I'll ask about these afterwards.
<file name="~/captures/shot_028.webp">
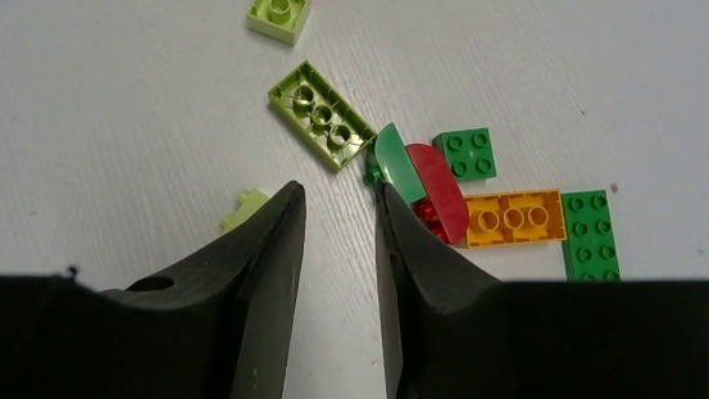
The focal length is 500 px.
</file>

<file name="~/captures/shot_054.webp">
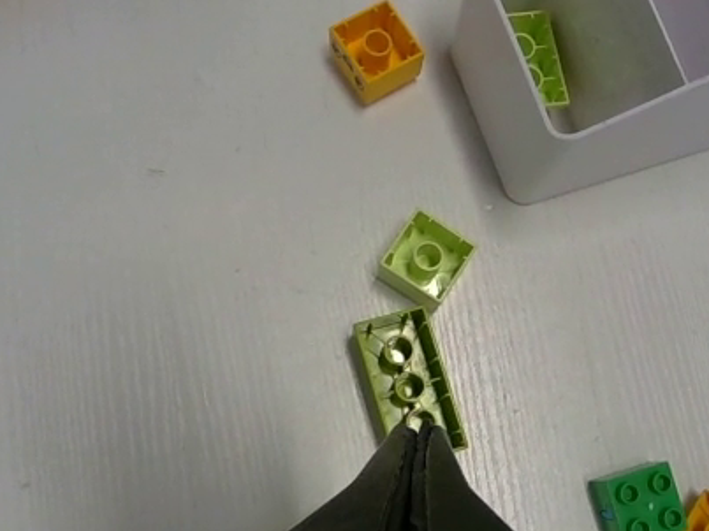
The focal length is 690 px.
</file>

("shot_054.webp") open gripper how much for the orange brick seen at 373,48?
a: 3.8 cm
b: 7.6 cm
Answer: a
